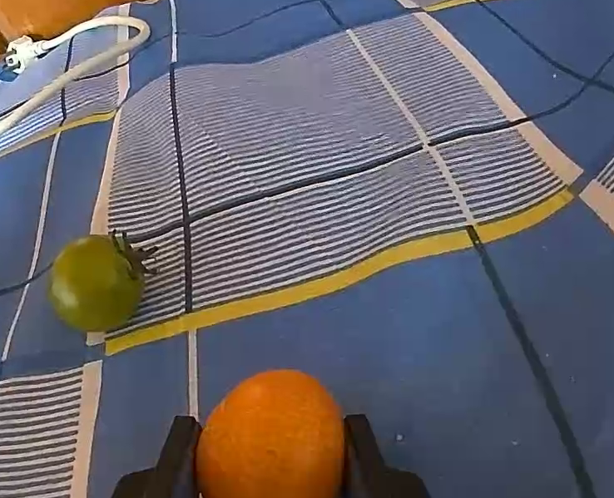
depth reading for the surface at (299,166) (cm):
19.5
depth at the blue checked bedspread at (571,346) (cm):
11.6
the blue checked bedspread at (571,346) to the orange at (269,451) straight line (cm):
8.0
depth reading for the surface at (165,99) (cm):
24.5
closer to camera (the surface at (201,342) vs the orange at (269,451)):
orange at (269,451)
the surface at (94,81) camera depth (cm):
28.8
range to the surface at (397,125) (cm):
19.9
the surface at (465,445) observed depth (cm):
11.2
